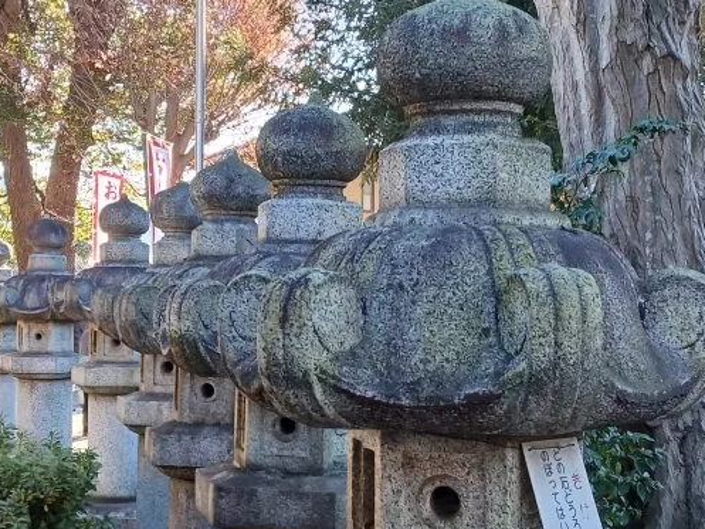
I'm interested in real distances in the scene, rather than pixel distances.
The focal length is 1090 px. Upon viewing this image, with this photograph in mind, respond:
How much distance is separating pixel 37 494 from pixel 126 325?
882mm

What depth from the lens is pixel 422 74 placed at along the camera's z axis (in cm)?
206

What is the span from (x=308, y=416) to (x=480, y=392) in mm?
322

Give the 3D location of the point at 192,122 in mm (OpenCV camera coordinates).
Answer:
(-2635, -2334, 17868)

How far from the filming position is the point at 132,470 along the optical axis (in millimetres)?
6443

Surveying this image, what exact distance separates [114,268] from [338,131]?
3332 millimetres

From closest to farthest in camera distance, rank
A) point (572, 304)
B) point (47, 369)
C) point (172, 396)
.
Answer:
1. point (572, 304)
2. point (172, 396)
3. point (47, 369)

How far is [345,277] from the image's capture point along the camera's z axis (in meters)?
1.90

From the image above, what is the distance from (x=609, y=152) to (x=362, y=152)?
1072 millimetres

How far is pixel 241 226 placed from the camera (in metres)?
3.85

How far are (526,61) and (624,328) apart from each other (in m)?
0.53

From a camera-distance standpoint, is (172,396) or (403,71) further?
(172,396)

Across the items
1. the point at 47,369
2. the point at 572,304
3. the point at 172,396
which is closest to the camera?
the point at 572,304

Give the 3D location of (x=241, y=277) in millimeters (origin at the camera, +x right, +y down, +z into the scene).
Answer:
(-230, 26, 2258)

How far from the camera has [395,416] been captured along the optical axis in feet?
6.00

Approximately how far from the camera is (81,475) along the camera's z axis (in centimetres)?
467

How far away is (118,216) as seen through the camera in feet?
20.9

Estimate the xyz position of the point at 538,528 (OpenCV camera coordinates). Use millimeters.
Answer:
(344, 491, 2063)

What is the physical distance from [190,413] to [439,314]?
2.25 m

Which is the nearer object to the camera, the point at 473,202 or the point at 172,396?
the point at 473,202

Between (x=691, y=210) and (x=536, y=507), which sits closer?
(x=536, y=507)

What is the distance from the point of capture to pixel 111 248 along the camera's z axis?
249 inches

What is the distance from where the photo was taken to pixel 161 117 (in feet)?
60.2
